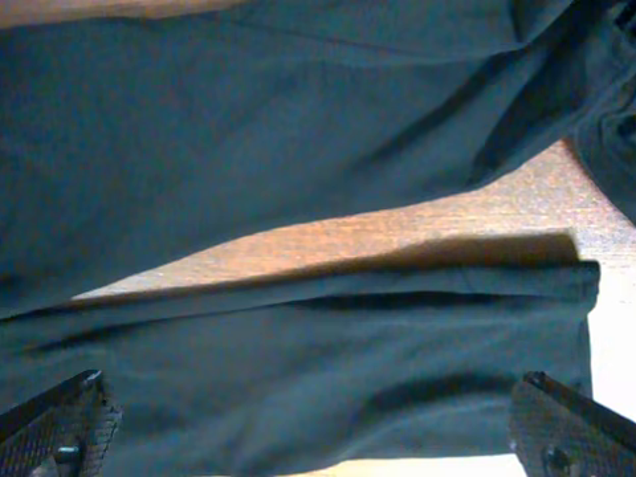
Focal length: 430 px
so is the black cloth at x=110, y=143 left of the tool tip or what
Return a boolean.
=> true
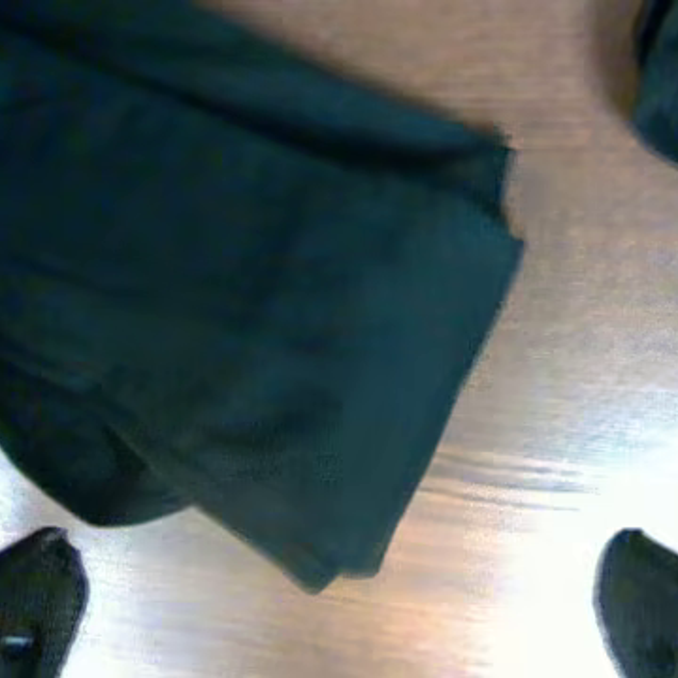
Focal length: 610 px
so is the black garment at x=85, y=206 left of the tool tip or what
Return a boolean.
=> true
